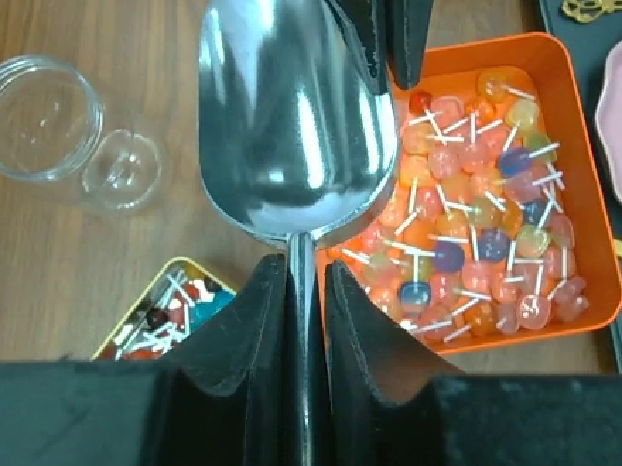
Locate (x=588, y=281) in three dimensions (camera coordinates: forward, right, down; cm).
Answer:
(35.8, 17.9, 3.1)

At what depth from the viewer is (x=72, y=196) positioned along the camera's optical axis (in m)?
0.393

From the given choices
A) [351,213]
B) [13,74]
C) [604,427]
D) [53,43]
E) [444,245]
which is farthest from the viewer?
[53,43]

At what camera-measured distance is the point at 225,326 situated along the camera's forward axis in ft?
0.326

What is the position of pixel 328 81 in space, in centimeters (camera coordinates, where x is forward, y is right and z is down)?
(16.2, 0.5, -4.5)

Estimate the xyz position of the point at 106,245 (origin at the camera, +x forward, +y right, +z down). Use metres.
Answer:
(0.389, -0.142, 0.008)

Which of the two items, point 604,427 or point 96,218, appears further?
point 96,218

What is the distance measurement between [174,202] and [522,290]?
0.244 meters

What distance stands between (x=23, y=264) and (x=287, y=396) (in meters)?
0.345

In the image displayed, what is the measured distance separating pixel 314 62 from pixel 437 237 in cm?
23.4

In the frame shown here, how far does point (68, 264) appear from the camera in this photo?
388 millimetres

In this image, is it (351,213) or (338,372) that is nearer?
(338,372)

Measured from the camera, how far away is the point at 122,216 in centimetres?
39.0

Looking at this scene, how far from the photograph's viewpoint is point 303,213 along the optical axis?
0.152 metres

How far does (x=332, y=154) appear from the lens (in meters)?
0.158

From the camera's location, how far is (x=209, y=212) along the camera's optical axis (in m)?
0.390

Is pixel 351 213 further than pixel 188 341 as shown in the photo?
Yes

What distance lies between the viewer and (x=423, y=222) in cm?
37.9

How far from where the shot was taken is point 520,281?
0.371 metres

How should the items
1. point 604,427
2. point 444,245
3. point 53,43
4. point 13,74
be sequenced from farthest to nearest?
1. point 53,43
2. point 444,245
3. point 13,74
4. point 604,427

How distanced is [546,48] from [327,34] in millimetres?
246

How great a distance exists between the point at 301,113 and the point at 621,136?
1.007ft

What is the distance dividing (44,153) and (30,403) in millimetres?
406
